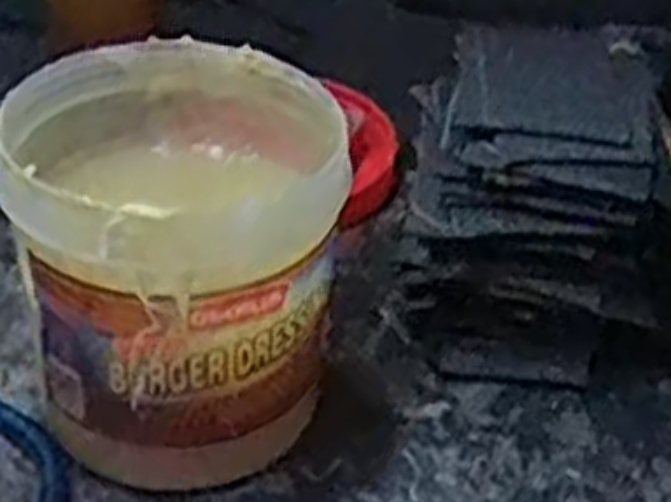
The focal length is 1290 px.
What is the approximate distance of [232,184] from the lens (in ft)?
1.58

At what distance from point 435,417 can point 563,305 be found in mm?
69

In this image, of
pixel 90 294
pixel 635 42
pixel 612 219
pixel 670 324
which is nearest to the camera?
pixel 90 294

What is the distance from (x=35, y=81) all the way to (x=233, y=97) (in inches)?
3.04

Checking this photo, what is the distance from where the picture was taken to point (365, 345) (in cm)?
55.8

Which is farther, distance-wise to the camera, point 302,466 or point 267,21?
point 267,21

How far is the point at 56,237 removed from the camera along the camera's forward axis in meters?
0.41

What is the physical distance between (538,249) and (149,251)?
0.17 metres

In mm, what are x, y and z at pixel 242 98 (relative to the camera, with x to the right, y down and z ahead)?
(-35, -58, 496)

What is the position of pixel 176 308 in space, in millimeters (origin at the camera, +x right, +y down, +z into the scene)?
(-51, 19, 417)

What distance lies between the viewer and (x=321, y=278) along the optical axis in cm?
45.7

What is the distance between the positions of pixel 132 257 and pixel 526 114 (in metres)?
0.18

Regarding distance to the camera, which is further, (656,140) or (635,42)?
(635,42)

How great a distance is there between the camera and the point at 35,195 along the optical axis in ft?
1.33

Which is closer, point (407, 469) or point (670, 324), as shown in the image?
point (407, 469)

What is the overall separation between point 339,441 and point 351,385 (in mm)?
31

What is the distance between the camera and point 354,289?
60.0 centimetres

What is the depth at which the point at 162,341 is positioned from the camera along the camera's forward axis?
0.43 metres

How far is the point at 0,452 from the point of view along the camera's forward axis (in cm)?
49.1

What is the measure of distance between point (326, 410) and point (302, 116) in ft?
0.39

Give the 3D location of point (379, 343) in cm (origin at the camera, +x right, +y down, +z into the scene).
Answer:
(1.9, 4.0, 55.8)

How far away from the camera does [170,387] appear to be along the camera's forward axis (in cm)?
44.1

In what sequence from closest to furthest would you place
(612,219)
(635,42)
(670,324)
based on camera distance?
1. (612,219)
2. (670,324)
3. (635,42)
